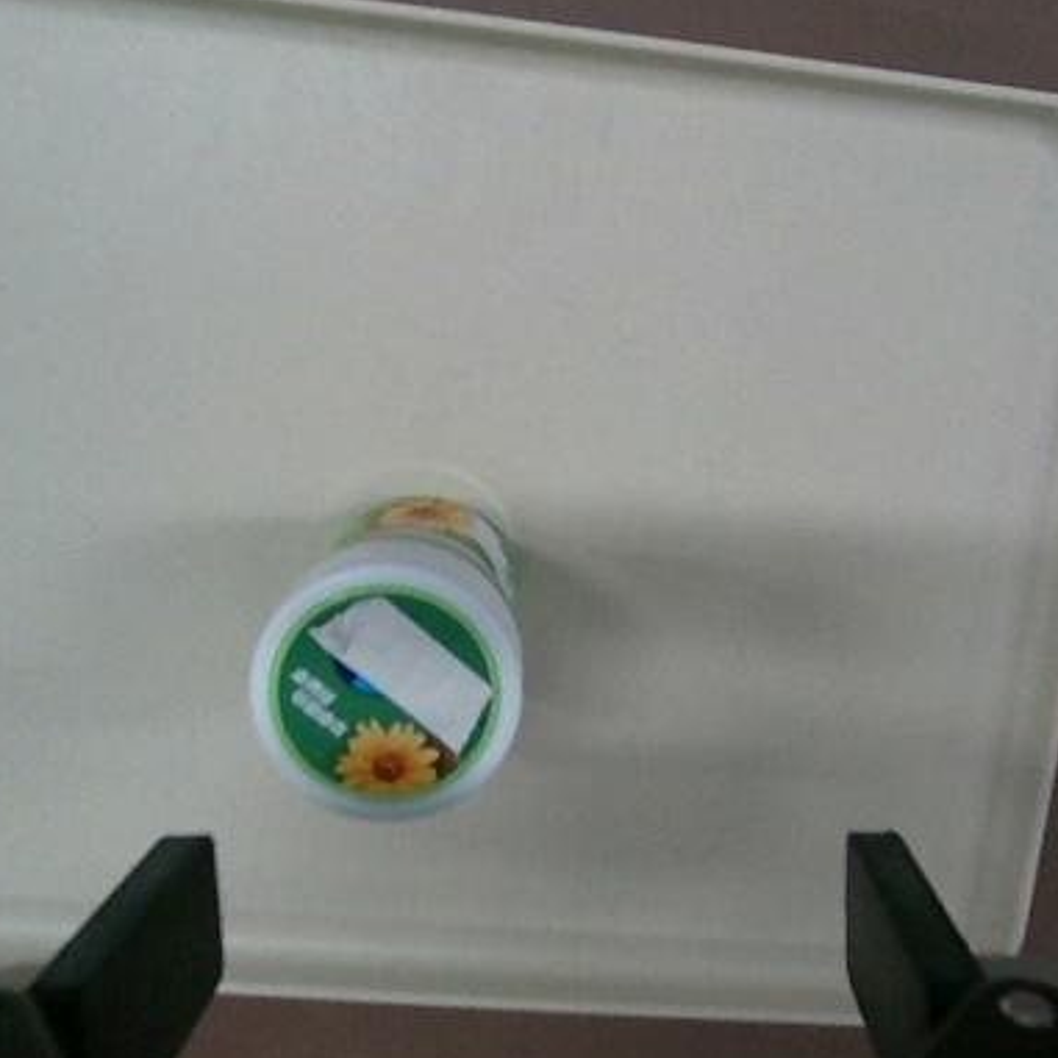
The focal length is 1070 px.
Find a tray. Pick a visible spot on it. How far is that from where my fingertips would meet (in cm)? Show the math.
Where the fingertips would meet: pixel (537, 841), depth ≈ 15.5 cm
Tray: pixel (867, 362), depth ≈ 29.6 cm
Forward = object depth - fingertip depth = 29.6 - 15.5 = 14.1 cm
Right of the fingertips ≈ 8.2 cm
Down from the fingertips ≈ -8.4 cm
Straight-line distance = sqrt(forward^2 + right^2 + down^2) = sqrt(14.1^2 + 8.2^2 + (-8.4)^2) = 18.3 cm
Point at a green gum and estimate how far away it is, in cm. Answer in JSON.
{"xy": [390, 681], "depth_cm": 21.3}
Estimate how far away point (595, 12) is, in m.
0.277
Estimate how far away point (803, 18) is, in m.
0.281
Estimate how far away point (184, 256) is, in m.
0.276
